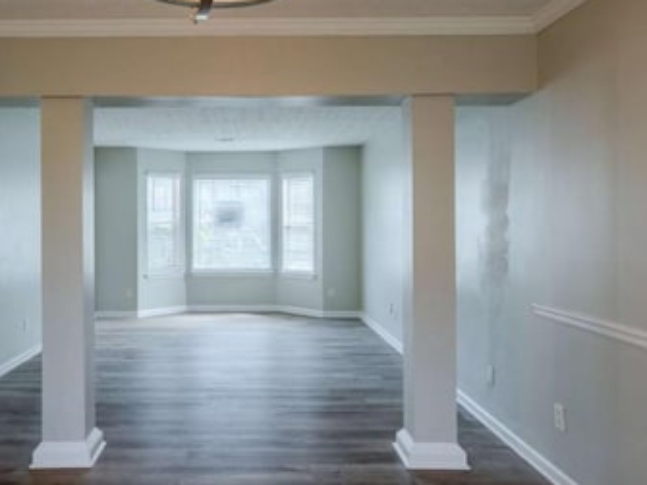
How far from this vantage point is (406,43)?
3055mm

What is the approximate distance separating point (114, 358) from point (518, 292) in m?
3.83

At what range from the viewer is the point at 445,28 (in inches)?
120

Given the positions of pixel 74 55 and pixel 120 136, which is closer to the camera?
pixel 74 55

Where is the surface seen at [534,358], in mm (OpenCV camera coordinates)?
(1154, 652, 3252)

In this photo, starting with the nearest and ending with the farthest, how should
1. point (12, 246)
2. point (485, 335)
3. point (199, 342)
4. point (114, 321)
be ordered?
point (485, 335) < point (12, 246) < point (199, 342) < point (114, 321)

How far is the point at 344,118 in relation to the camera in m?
5.69

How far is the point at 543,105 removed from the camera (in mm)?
3099

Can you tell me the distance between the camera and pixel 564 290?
2943 millimetres

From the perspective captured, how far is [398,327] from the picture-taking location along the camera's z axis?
20.1ft

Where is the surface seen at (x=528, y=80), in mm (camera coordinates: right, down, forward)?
(1102, -904, 3168)

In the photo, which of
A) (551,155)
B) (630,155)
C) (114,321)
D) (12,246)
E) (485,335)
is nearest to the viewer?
(630,155)

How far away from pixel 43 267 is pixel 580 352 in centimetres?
283

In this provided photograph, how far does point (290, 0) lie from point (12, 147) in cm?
324

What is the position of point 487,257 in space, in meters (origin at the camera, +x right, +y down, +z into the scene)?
(1.06, 0.10, 3.79)

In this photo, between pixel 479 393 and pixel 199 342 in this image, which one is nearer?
pixel 479 393

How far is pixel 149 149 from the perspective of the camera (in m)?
7.63

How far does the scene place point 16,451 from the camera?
3040 mm

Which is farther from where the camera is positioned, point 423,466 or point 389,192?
point 389,192

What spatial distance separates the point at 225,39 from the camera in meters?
2.90

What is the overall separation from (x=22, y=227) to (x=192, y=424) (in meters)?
2.70

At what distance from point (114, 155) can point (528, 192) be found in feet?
19.7

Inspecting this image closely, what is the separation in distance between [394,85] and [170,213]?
5.64 m
